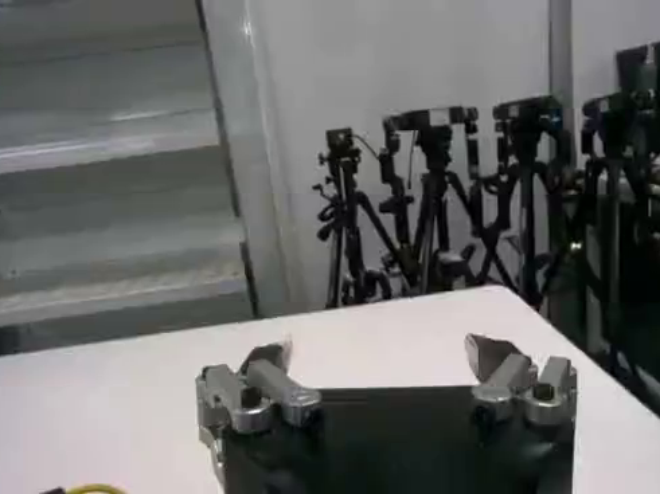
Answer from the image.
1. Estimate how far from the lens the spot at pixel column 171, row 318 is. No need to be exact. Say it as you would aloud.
Sixty inches.
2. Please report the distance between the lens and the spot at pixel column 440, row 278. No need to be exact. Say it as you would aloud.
Fifty inches.
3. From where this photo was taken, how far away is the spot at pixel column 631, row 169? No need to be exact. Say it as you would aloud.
Forty-five inches.
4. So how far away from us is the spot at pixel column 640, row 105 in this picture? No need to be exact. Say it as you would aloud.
Forty-two inches.
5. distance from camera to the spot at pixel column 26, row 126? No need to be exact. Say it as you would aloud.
Fifty-eight inches.
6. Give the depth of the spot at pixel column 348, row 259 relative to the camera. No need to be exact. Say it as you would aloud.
Forty-five inches.
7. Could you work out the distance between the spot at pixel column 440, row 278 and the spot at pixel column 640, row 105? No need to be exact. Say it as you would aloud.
Twenty-seven inches.
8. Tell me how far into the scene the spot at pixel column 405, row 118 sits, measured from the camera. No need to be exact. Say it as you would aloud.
Forty-seven inches.
